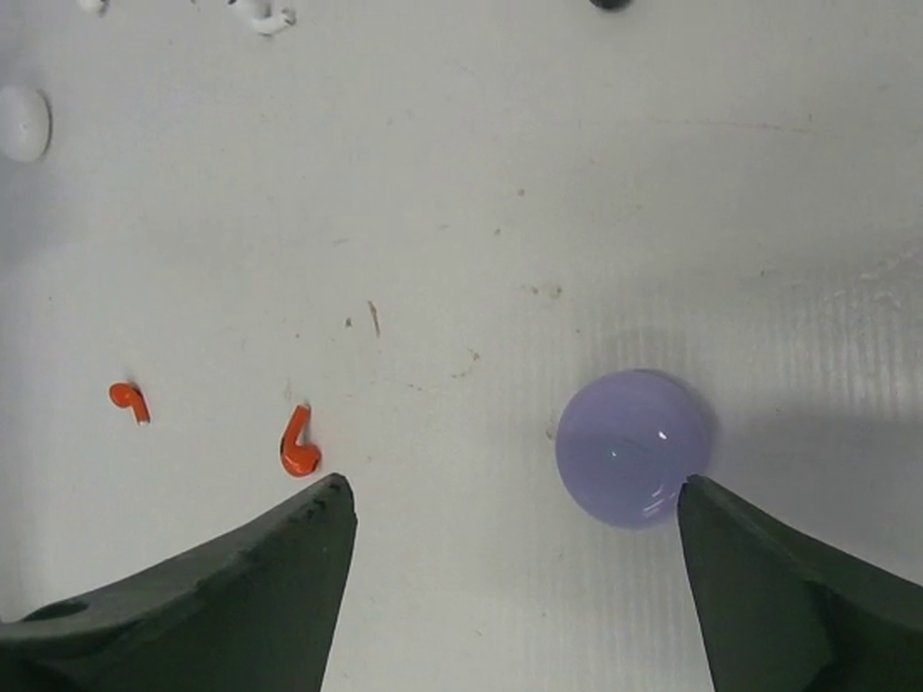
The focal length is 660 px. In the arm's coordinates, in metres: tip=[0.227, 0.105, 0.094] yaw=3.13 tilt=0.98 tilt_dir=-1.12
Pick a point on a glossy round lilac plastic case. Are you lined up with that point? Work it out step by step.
Glossy round lilac plastic case: pixel (633, 448)
Where the gripper would land if it went straight down: (627, 462)
Error right in the image ≈ 0.002 m
Error up in the image ≈ 0.005 m
Image right, in the arm's axes = (cos(yaw), sin(yaw)) = (cos(3.13), sin(3.13)) = (-1.000, 0.012)
Image up, in the arm's axes = (-sin(yaw), cos(yaw)) = (-0.012, -1.000)
Move = error right × image right + error up × image up = 0.002 × (-1.000, 0.012) + 0.005 × (-0.012, -1.000) = (-0.002, -0.005) m
Target = tip + move = (0.227, 0.105) + (-0.002, -0.005) = (0.225, 0.100) m
Length of the move = √((-0.002)² + (-0.005)²) = 0.005 m
Lined up (within 0.02 m)? 0.005 < 0.02, so yes
